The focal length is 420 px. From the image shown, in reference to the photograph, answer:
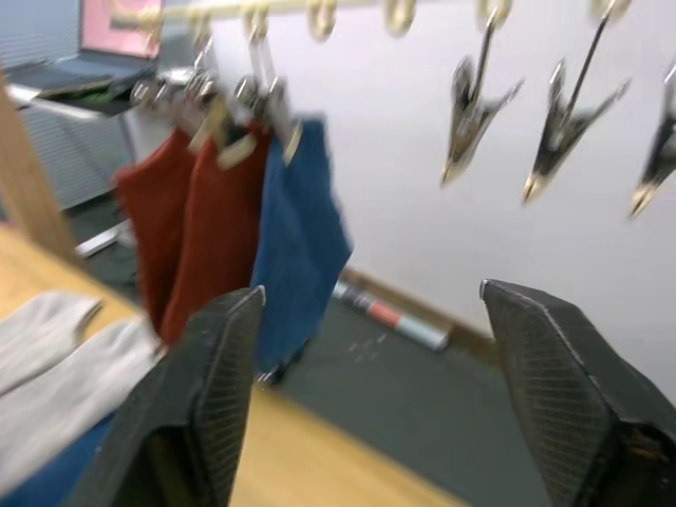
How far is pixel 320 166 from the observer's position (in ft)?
0.844

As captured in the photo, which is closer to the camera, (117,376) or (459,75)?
(459,75)

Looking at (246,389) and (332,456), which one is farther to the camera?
(332,456)

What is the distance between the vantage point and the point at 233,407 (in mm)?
74

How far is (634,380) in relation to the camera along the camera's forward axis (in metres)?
0.062

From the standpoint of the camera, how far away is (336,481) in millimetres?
251

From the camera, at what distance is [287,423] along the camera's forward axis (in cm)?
28.4

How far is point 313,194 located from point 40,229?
379 mm

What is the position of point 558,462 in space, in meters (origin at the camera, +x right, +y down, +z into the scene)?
(0.038, 0.036, 0.070)

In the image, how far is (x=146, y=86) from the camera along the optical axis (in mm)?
216

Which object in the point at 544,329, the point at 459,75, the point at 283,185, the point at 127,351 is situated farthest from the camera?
the point at 127,351

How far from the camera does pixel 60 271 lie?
0.408 meters

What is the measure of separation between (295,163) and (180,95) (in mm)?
70

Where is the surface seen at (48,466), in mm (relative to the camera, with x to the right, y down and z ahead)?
(-184, 138, 260)

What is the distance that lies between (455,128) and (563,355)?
13.9 cm

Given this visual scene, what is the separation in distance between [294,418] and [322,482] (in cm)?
4.8

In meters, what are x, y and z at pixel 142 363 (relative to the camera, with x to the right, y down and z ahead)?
(-0.151, 0.088, 0.318)

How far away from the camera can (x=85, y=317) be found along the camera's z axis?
36.0cm

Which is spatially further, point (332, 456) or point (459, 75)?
point (332, 456)

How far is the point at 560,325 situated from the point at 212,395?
6.0 centimetres

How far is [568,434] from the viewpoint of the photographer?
6.7 centimetres

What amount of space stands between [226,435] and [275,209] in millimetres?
174

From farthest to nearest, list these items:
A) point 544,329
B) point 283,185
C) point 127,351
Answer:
point 127,351, point 283,185, point 544,329
